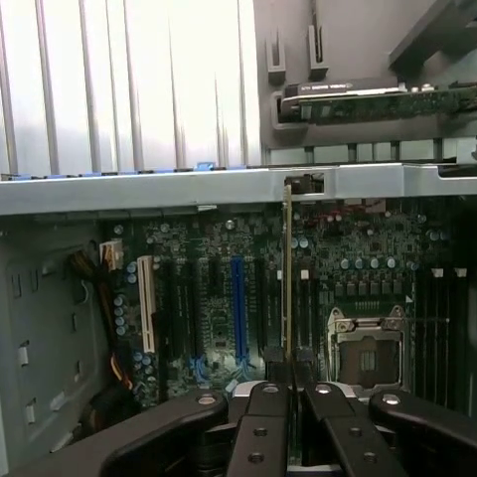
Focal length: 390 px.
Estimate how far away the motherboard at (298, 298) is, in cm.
35.4
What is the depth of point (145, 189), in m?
0.198
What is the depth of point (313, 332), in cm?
35.9
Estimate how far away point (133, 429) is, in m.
0.086
